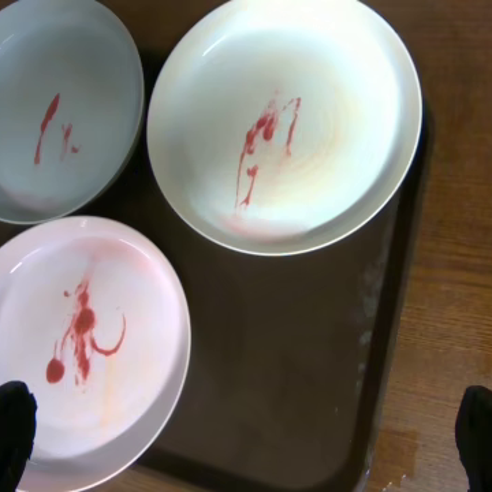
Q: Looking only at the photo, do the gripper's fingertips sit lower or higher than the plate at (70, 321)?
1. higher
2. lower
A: 2. lower
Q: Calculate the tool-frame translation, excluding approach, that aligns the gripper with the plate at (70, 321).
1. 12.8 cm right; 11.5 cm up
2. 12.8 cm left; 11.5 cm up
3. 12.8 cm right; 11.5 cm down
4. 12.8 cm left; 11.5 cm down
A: 4. 12.8 cm left; 11.5 cm down
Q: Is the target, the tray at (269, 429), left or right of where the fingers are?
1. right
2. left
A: 1. right
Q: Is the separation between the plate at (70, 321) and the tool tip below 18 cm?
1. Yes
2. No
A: 2. No
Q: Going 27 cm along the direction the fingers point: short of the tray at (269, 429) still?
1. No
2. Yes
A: 1. No
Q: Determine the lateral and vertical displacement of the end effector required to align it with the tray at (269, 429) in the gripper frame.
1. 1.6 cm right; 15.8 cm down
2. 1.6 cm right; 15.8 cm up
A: 1. 1.6 cm right; 15.8 cm down
